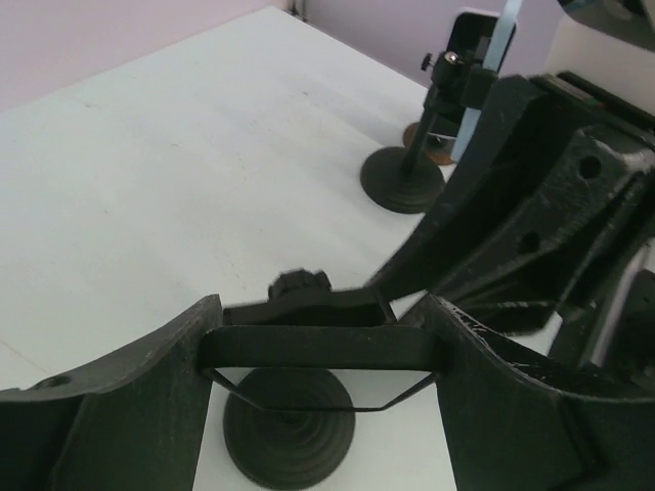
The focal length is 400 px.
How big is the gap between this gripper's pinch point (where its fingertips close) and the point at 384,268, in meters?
0.045

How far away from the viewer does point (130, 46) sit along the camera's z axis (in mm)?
599

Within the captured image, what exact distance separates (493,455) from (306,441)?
27.0 cm

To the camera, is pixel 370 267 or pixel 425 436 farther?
pixel 370 267

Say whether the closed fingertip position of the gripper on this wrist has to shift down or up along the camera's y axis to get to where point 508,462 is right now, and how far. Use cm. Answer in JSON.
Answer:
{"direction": "down", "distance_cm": 2.2}

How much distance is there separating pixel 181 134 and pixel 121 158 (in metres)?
0.083

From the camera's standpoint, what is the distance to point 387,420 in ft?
1.159

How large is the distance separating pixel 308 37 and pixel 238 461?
2.294 feet

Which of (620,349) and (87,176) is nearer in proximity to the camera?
(620,349)

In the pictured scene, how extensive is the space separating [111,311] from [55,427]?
0.359 metres

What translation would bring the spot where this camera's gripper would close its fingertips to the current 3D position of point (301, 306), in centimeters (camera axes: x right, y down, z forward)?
(-1.1, 0.4, 1.3)

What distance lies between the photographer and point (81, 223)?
427mm

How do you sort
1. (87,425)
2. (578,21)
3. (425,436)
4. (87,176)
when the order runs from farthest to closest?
(87,176) > (425,436) > (578,21) > (87,425)

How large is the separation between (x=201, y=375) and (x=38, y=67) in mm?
603

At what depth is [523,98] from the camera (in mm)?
143

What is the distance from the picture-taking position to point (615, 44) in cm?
13.2

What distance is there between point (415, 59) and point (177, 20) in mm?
421

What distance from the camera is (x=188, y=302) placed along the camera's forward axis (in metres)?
0.390

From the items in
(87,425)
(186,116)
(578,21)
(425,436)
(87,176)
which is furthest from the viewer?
(186,116)

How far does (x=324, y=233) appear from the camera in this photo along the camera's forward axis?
0.463 m

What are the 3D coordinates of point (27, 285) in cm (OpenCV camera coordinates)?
(-29.7, 3.1, 37.8)

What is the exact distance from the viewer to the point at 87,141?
0.498 meters

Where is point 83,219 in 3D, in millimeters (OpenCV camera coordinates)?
(-274, -38, 430)

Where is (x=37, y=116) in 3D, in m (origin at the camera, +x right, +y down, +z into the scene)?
(-0.391, -0.183, 0.512)

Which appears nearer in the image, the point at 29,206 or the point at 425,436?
the point at 425,436

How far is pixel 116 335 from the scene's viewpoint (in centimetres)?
36.2

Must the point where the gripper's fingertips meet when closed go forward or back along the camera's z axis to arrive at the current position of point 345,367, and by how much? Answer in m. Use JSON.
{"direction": "back", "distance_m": 0.049}
